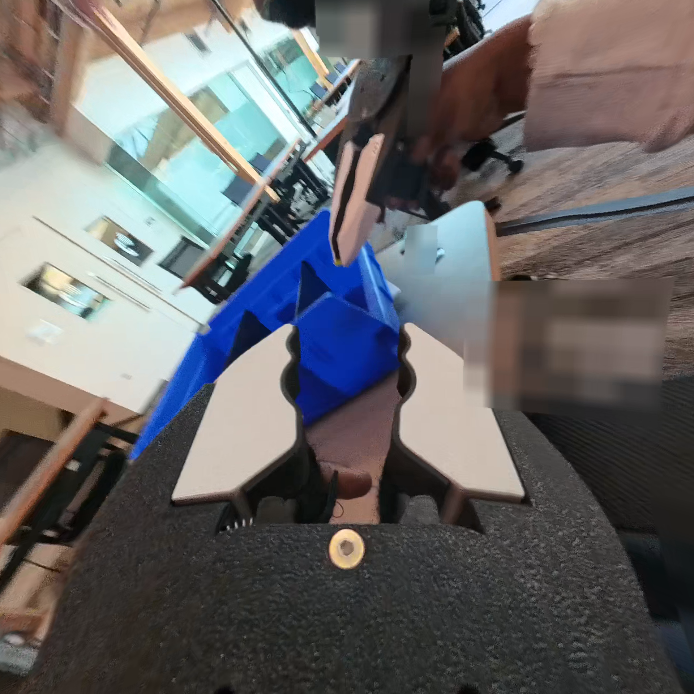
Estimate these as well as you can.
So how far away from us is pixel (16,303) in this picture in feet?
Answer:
11.4 feet
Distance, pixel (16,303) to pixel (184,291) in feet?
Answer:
6.3 feet
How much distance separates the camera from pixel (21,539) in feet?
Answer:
4.1 feet
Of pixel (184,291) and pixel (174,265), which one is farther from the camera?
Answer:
pixel (184,291)
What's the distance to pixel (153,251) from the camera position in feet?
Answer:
15.6 feet
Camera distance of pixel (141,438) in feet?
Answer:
1.0 feet
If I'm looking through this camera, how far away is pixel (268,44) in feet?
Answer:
16.4 feet
